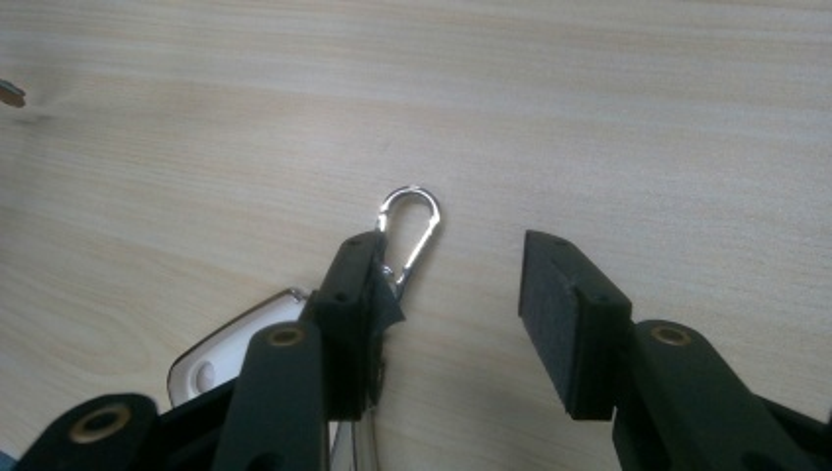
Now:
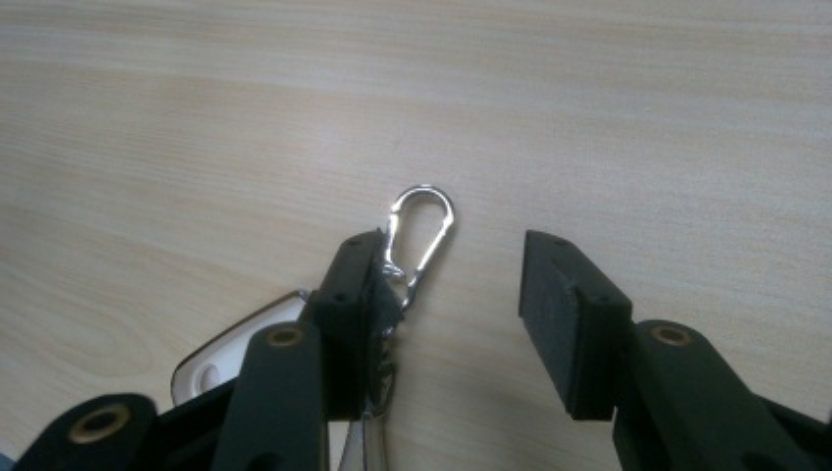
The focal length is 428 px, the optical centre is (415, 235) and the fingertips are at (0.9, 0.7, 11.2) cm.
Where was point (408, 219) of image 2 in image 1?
[395, 218]
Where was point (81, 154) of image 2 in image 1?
[78, 157]
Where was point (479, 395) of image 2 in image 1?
[467, 389]
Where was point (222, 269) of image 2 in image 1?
[216, 269]
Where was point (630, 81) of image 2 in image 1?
[609, 85]
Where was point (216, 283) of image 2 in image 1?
[210, 282]
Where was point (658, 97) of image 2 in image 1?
[635, 100]
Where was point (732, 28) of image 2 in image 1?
[705, 35]
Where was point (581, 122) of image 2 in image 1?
[563, 125]
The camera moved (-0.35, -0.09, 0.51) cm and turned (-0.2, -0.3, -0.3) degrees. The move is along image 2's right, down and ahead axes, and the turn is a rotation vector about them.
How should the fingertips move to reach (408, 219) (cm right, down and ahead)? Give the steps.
In image 1: (395, 218)
Lens distortion: small, but there's too little parallax to triangulate reliably
Depth by eye: about 15.8 cm
Right of the camera = (x - centre x) * depth / focal length = (408 - 415) * 15.8 / 428 = -0.3 cm
Down from the camera = (y - centre y) * depth / focal length = (219 - 235) * 15.8 / 428 = -0.6 cm
Offset = (right, down, depth) - fingertips = (-0.3, -0.6, 15.8) - (0.9, 0.7, 11.2) = (-1.2, -1.3, 4.6) cm
Between the fingers? no
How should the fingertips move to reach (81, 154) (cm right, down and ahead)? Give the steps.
In image 1: (78, 157)
Lens distortion: small
With the camera's turn undone = (78, 157) rotated by (0.2, 0.3, 0.3) degrees = (82, 154)
Parallax in x = 82 - 81 = 1 px, too small to triangulate
Depth by eye: about 22.1 cm
Right of the camera: about -17.4 cm
Down from the camera: about -4.2 cm
Offset = (right, down, depth) - fingertips = (-17.4, -4.2, 22.1) - (0.9, 0.7, 11.2) = (-18.3, -4.9, 10.9) cm
Between the fingers? no
